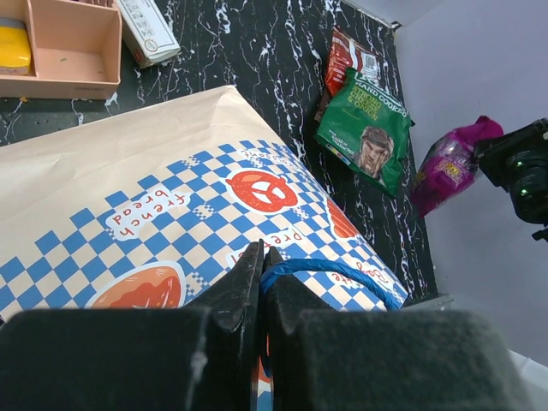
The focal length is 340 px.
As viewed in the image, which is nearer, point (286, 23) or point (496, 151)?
point (496, 151)

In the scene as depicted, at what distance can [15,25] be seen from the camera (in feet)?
1.078

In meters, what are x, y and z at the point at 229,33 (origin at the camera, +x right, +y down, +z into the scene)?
(-0.066, -0.293, 0.560)

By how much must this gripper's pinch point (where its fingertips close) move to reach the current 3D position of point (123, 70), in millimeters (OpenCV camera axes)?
(-189, -200, 291)

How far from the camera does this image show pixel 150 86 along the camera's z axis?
459 millimetres

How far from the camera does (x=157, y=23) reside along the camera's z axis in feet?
1.452

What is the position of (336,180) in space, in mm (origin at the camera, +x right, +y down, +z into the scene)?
(133, -54, 655)

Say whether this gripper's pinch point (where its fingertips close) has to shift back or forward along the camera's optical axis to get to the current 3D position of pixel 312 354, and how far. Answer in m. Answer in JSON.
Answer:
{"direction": "back", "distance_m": 0.118}

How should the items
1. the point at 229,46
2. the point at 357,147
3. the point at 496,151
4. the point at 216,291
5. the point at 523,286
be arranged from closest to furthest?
the point at 216,291
the point at 496,151
the point at 229,46
the point at 357,147
the point at 523,286

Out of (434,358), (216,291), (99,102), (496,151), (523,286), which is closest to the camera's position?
(434,358)

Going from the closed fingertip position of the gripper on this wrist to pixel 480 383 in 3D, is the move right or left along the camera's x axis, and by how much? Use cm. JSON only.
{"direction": "right", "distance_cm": 2.0}

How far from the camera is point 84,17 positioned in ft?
1.160

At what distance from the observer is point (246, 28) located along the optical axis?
585mm

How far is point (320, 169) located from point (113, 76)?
1.241 ft

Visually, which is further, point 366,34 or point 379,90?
point 366,34

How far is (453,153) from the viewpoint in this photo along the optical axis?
533 millimetres

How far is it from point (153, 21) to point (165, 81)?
76 millimetres

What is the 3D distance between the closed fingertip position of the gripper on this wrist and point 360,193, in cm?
58.0

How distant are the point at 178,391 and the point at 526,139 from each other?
0.568 metres

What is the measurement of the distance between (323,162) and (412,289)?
361 millimetres

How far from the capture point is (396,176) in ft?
2.076

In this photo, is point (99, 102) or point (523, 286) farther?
point (523, 286)

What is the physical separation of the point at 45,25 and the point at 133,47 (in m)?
0.106

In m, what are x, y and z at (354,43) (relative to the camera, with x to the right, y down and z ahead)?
(0.190, -0.360, 0.728)

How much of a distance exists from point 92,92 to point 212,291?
396 millimetres

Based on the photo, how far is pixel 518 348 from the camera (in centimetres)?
71.8

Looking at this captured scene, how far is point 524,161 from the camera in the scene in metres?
0.442
